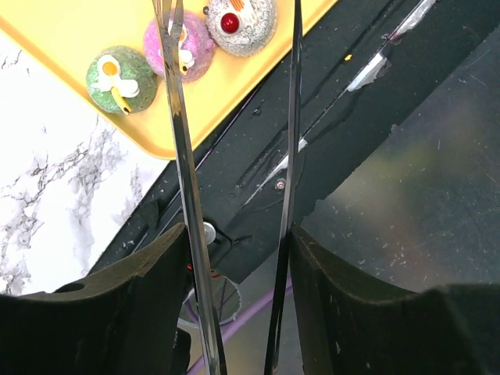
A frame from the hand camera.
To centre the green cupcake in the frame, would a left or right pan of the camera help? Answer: Left.
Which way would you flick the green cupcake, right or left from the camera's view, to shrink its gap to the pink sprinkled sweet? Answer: Right.
